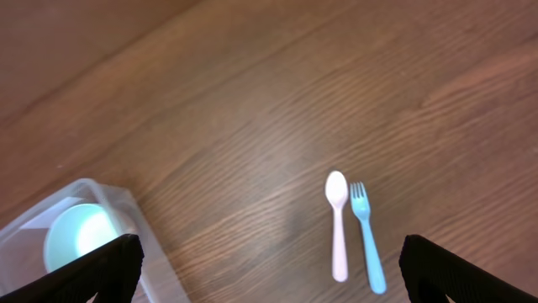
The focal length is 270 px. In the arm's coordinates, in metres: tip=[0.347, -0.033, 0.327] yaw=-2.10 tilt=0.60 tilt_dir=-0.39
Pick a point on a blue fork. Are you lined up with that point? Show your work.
Blue fork: pixel (359, 198)
Going straight down, the gripper lands at: (288, 207)
Gap right in the image ≈ 0.107 m
Gap up in the image ≈ 0.015 m
Image right, in the arm's axes = (cos(yaw), sin(yaw)) = (cos(-2.10), sin(-2.10)) = (-0.505, -0.863)
Image up, in the arm's axes = (-sin(yaw), cos(yaw)) = (0.863, -0.505)
Move = gap right × image right + gap up × image up = 0.107 × (-0.505, -0.863) + 0.015 × (0.863, -0.505) = (-0.041, -0.100) m
New position = tip + move = (0.347, -0.033) + (-0.041, -0.100) = (0.306, -0.133) m
Length of the move = √((-0.041)² + (-0.100)²) = 0.108 m
Lined up (within 0.02 m)? 0.108 ≥ 0.02, so no
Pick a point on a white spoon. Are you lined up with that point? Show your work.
White spoon: pixel (337, 184)
Going straight down, the gripper lands at: (288, 207)
Gap right in the image ≈ 0.074 m
Gap up in the image ≈ 0.035 m
Image right, in the arm's axes = (cos(yaw), sin(yaw)) = (cos(-2.10), sin(-2.10)) = (-0.505, -0.863)
Image up, in the arm's axes = (-sin(yaw), cos(yaw)) = (0.863, -0.505)
Move = gap right × image right + gap up × image up = 0.074 × (-0.505, -0.863) + 0.035 × (0.863, -0.505) = (-0.007, -0.082) m
New position = tip + move = (0.347, -0.033) + (-0.007, -0.082) = (0.340, -0.115) m
Length of the move = √((-0.007)² + (-0.082)²) = 0.082 m
Lined up (within 0.02 m)? 0.082 ≥ 0.02, so no
